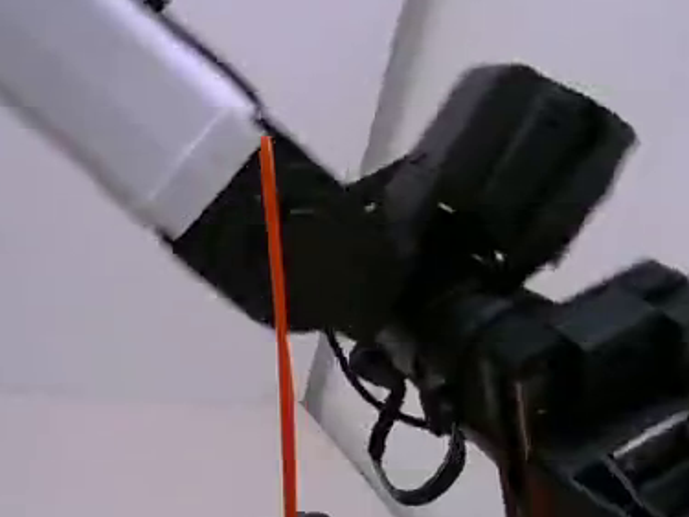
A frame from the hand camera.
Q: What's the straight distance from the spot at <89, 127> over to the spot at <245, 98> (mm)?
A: 52 mm.
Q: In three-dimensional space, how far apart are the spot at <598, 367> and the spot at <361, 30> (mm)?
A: 747 mm.
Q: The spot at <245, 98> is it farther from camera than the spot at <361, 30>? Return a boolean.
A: False
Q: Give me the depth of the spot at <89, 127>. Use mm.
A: 227 mm.
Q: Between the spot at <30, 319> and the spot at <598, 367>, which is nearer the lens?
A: The spot at <598, 367>.
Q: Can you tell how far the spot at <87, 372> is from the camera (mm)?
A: 833 mm.
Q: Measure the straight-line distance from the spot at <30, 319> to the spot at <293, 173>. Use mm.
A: 650 mm.
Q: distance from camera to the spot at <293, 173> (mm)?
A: 240 mm.
